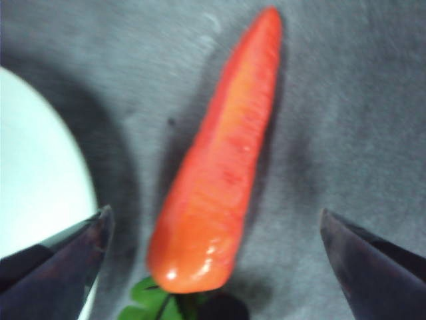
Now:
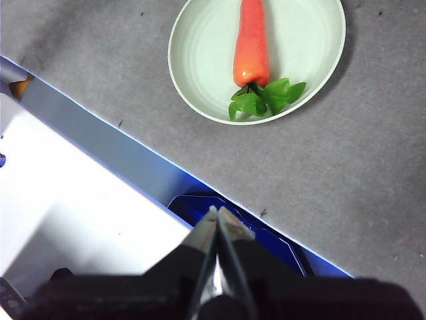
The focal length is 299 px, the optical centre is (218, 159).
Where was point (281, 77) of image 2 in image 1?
hidden
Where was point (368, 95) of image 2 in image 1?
hidden
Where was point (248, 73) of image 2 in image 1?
out of view
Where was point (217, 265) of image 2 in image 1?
moved
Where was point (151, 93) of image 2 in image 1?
out of view
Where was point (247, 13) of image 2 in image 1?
out of view
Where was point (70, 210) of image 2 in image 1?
out of view
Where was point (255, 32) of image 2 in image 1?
out of view
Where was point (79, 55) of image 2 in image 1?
out of view
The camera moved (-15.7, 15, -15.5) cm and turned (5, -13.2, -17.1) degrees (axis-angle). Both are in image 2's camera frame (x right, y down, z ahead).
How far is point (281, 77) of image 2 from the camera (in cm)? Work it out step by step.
Match in image 1: hidden, so can't triangulate
Estimated depth ≈ 34.0 cm
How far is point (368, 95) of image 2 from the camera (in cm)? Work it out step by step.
Match in image 1: hidden, so can't triangulate
Estimated depth ≈ 30.9 cm
